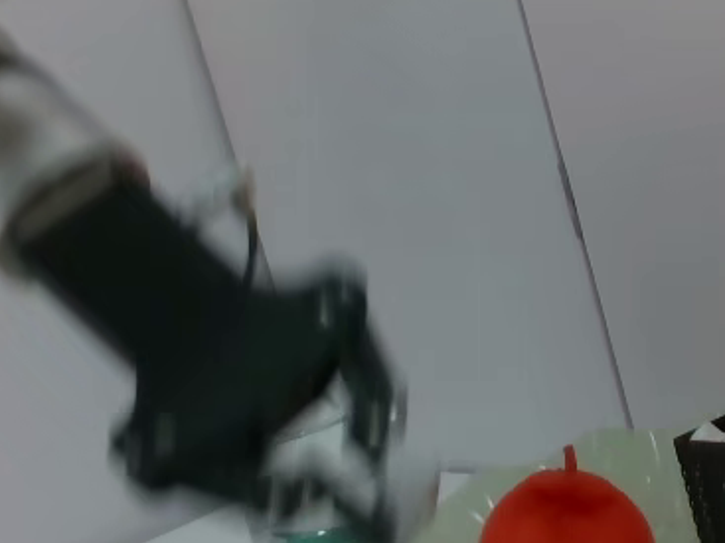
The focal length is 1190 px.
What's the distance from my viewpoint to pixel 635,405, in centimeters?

73.0 centimeters.

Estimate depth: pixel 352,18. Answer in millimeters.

Roughly 847 millimeters from the viewpoint.

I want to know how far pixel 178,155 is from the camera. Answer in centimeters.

Approximately 101.5 centimeters.

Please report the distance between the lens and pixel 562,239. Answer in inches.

The depth is 29.1 inches.

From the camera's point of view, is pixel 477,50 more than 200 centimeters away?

no

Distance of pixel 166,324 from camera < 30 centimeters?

no

